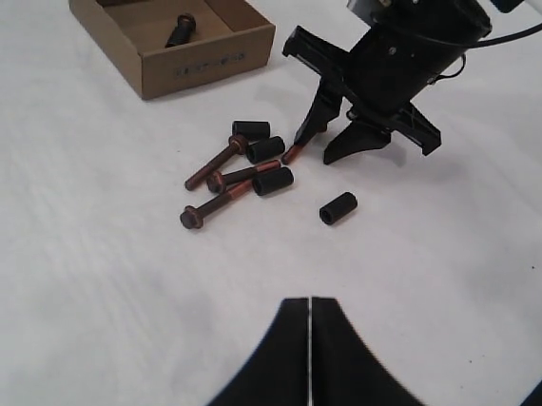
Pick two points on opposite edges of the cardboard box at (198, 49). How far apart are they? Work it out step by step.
Actual span ≈ 15.7 cm
Opposite edges: (103, 49), (270, 49)
Apparent span = 270 - 103 = 167 px
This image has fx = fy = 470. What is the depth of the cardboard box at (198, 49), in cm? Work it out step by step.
Depth = focal length · actual span / apparent span = 470 · 15.7 / 167 = 44.2 cm
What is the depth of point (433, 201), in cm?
45.2
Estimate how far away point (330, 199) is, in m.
0.420
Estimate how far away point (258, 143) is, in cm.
42.1
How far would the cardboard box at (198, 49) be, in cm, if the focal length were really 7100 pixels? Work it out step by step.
Depth = focal length · actual span / apparent span = 7100 · 15.7 / 167 = 667.5 cm
